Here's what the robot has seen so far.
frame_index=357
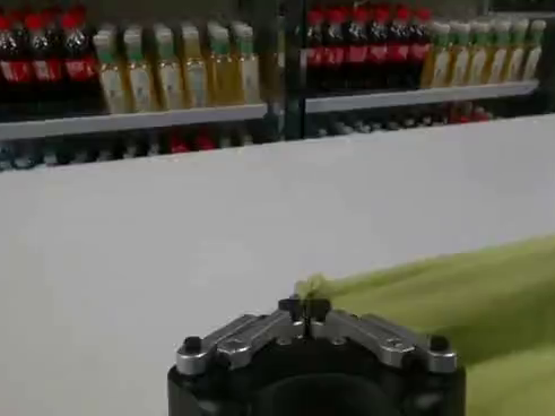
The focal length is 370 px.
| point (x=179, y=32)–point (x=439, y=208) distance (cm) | 87.9 |
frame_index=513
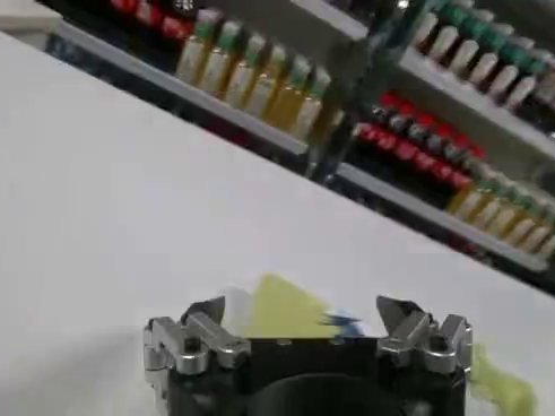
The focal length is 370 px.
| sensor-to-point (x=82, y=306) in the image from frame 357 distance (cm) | 28.8 |
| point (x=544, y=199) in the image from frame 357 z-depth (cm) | 43.7 |
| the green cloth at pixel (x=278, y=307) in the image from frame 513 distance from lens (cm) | 30.5 |
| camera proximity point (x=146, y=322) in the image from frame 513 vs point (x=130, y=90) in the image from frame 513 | point (x=146, y=322) in the image from frame 513 |
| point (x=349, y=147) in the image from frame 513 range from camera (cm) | 103.7 |
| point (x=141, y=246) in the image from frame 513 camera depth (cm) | 29.5 |
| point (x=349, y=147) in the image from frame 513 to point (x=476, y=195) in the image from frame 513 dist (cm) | 50.0 |
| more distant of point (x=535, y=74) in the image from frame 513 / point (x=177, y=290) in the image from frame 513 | point (x=535, y=74) in the image from frame 513 |
